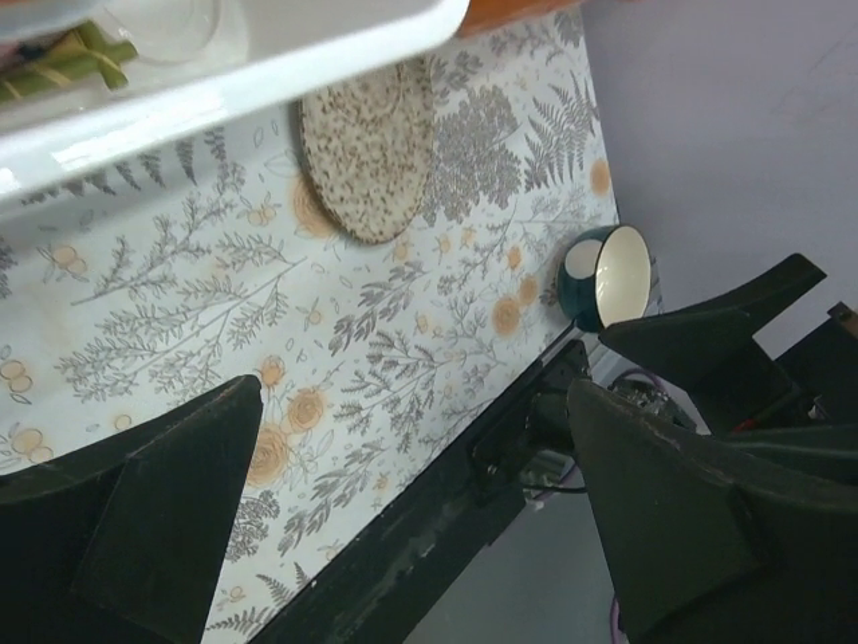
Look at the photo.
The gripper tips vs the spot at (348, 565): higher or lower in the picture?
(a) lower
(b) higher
b
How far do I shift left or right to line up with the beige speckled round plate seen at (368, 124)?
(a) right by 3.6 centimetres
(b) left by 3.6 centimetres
b
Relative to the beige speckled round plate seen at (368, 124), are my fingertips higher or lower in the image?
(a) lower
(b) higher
a
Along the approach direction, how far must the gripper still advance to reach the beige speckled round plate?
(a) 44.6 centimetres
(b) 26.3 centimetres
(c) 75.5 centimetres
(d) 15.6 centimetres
b
